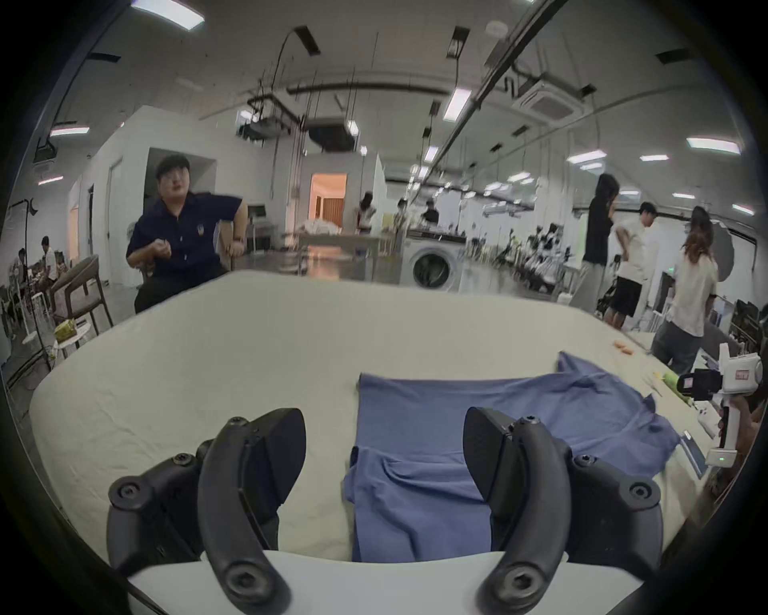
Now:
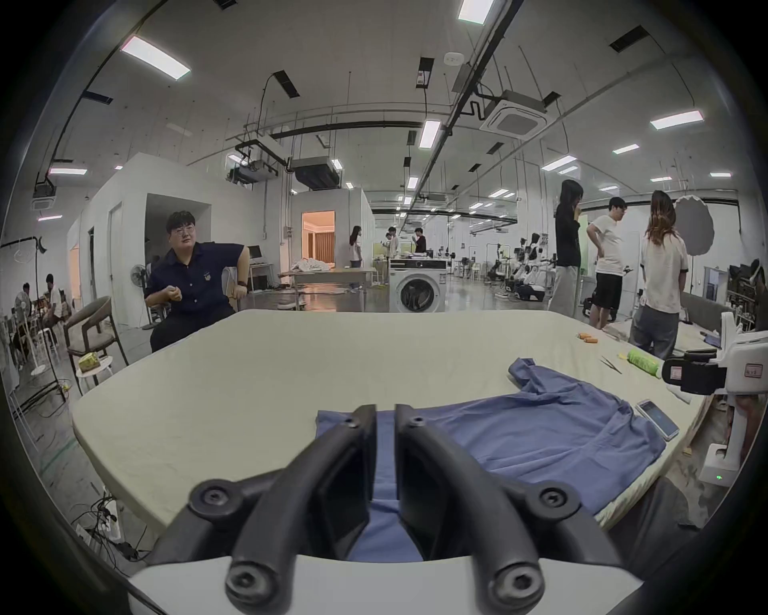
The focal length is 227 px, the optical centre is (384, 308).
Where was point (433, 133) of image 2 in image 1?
[460, 105]
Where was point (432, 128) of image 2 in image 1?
[460, 99]
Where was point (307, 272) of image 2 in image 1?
[313, 234]
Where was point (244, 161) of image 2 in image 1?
[255, 117]
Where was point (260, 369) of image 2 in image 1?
[244, 354]
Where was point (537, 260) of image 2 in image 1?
[552, 251]
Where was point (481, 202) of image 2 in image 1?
[498, 184]
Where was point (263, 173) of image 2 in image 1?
[275, 130]
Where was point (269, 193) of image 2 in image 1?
[280, 151]
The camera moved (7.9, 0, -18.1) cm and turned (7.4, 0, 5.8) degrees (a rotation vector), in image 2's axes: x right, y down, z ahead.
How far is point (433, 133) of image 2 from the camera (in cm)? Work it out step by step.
Match in image 1: (460, 105)
Lens distortion: too large to triangulate
Depth ≈ 360.5 cm
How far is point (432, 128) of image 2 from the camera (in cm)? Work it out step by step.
Match in image 1: (460, 99)
Lens distortion: too large to triangulate
Depth ≈ 338.9 cm
